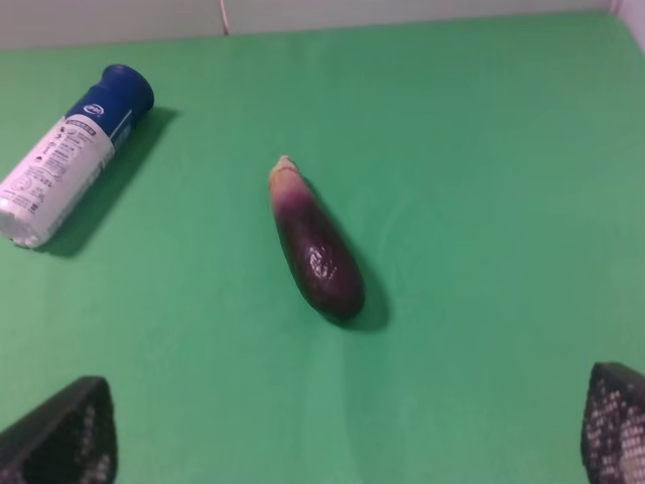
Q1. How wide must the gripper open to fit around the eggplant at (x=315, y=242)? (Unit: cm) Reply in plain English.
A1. Measured across, the eggplant at (x=315, y=242) comes to 4.0 centimetres.

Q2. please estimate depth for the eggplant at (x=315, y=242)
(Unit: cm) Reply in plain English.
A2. The estimated depth of the eggplant at (x=315, y=242) from the camera is 40.1 centimetres.

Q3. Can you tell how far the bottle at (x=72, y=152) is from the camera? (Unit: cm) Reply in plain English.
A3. From the look of it, the bottle at (x=72, y=152) is 46.0 centimetres from the camera.

